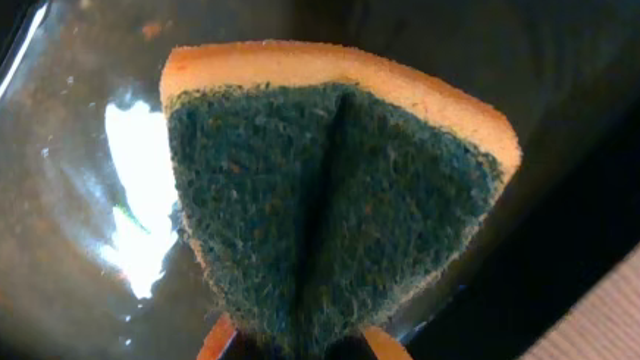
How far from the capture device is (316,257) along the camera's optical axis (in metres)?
0.075

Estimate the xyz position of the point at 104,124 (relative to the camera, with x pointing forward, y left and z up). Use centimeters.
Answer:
(15.5, 7.2, 1.9)

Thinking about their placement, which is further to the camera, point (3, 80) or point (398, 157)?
point (3, 80)

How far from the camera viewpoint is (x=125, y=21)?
0.142 metres

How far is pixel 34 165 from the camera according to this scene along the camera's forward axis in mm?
158

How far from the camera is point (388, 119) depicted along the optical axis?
0.070 meters

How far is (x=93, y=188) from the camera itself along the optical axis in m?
0.164

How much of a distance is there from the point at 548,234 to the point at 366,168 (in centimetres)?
12.2

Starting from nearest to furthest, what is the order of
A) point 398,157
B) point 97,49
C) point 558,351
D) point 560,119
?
point 398,157, point 97,49, point 560,119, point 558,351

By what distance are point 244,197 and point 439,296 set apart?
0.459ft

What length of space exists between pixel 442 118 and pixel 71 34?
0.412 feet

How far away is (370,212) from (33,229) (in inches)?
5.78

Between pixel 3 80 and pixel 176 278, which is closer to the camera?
pixel 3 80

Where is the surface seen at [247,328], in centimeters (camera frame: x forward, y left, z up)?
(7.4, 1.1, -2.3)

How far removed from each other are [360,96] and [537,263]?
124 mm

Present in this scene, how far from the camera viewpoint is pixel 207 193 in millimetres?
70

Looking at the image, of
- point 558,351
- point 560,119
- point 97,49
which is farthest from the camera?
point 558,351

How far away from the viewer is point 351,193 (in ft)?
0.240

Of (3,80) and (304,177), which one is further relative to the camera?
(3,80)

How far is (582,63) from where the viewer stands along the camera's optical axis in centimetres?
15.9

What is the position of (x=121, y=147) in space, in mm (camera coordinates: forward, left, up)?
(159, 68, 11)

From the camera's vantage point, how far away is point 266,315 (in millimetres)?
74

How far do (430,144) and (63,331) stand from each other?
17.8 cm
